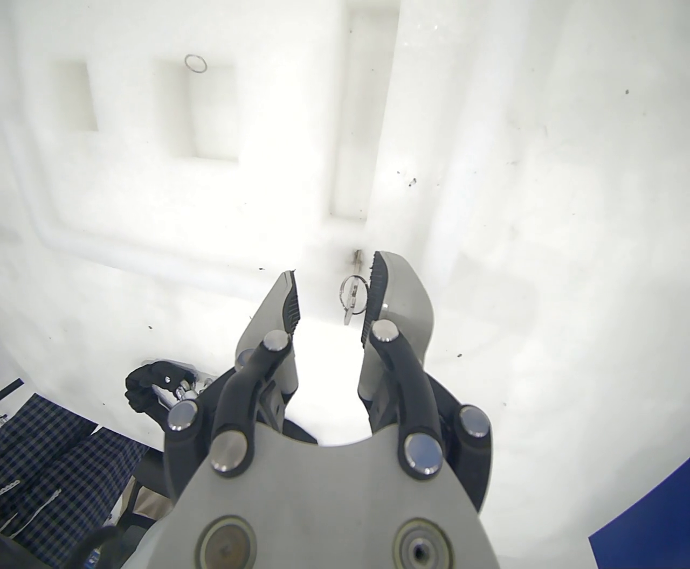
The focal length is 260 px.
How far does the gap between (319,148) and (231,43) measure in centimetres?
6.3

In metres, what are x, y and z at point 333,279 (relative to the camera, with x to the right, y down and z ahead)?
(-0.001, 0.002, 0.155)

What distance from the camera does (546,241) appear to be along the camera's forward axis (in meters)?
0.144

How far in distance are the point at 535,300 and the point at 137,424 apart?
554 millimetres

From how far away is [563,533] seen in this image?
0.268 metres

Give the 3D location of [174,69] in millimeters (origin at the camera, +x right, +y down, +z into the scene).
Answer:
(-82, -108, 126)

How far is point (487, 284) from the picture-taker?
166 millimetres

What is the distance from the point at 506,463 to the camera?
0.776 ft

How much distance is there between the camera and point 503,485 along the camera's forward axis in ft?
0.827

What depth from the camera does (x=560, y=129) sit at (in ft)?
0.389

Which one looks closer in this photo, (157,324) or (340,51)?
(340,51)

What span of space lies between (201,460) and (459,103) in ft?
0.484

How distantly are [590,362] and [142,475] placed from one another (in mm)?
1346

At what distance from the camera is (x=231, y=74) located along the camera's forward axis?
4.78 inches

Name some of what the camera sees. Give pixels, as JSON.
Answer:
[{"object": "key", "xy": [351, 294]}]

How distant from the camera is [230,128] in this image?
13.5 centimetres

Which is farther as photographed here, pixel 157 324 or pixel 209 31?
pixel 157 324
